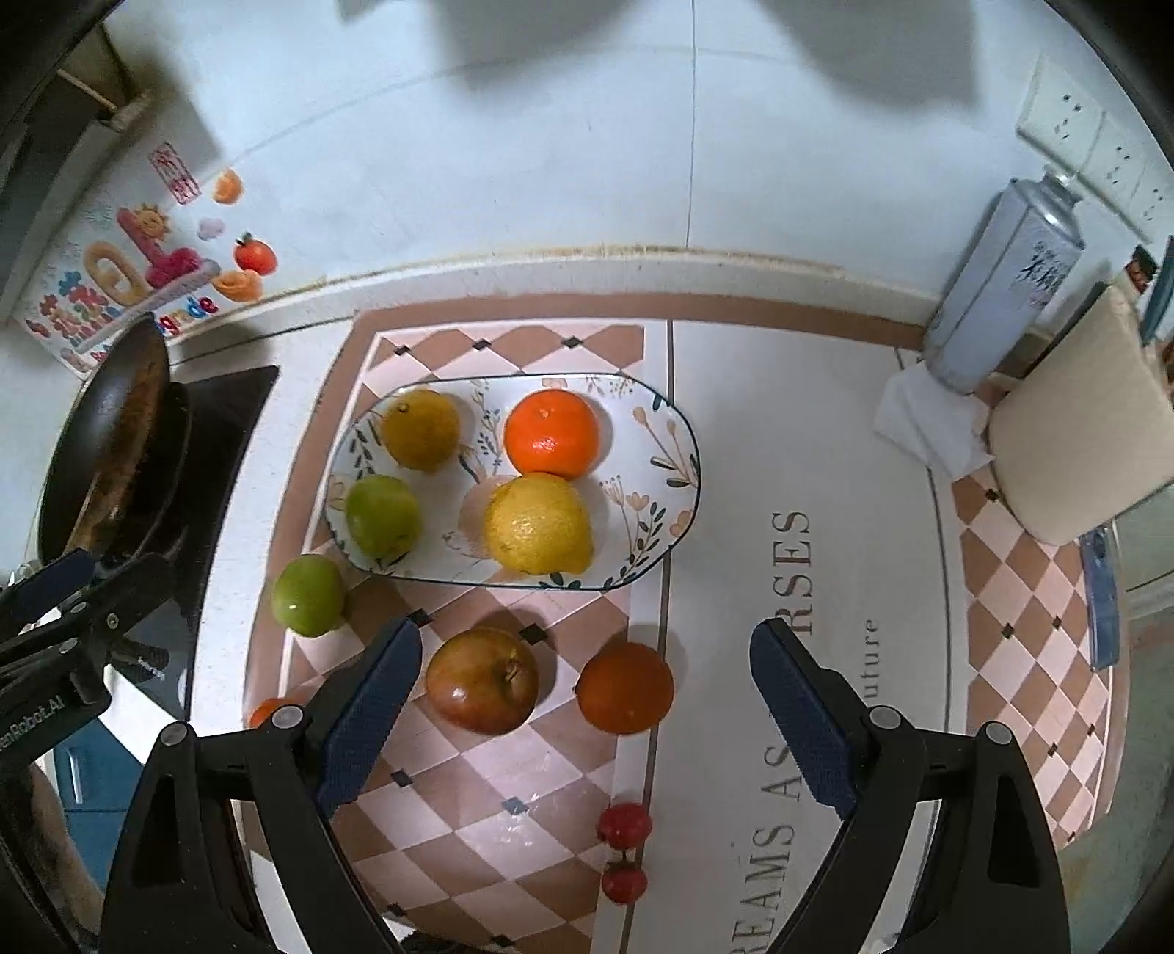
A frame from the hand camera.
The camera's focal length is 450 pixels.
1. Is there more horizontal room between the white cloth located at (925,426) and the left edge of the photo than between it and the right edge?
yes
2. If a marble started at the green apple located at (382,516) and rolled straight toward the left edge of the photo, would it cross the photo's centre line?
no
